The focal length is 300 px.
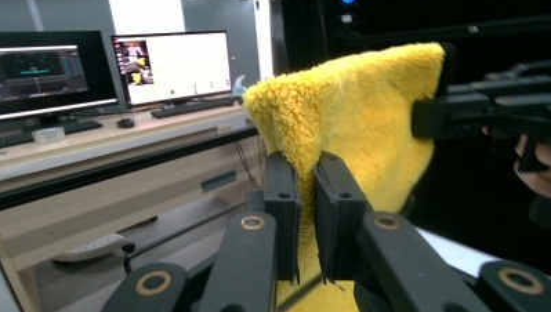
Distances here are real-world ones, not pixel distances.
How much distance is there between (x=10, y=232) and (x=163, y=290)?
53.95 inches

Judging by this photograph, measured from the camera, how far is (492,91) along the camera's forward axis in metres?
0.19

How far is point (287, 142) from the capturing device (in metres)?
0.10

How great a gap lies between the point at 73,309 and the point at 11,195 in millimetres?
806

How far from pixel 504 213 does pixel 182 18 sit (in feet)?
13.49

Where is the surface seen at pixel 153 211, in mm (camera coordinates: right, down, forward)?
(-564, 259, 1374)

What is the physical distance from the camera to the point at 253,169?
5.517 ft

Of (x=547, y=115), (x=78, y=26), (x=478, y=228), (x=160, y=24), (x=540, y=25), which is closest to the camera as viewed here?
(x=547, y=115)

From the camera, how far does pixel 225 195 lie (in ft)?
6.81

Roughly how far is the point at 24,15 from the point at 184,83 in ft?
2.53

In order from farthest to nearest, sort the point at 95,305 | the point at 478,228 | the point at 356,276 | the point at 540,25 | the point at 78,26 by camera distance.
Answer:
the point at 78,26 > the point at 95,305 > the point at 478,228 > the point at 540,25 > the point at 356,276

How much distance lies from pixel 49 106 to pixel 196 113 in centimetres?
65.7

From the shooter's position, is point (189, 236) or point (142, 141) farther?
point (189, 236)

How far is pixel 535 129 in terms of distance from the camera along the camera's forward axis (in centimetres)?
16.3

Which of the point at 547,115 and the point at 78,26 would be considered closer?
the point at 547,115

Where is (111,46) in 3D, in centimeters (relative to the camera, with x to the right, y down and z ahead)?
(-83.8, -56.0, 150.8)

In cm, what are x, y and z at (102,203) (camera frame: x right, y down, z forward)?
(-71.7, 19.8, 122.3)

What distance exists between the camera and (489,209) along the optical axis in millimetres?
1114

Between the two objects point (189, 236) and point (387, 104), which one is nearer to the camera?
point (387, 104)

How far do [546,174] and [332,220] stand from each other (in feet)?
0.64

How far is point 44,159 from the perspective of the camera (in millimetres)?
1011

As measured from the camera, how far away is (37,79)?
50.86 inches

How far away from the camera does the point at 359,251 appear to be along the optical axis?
77 mm
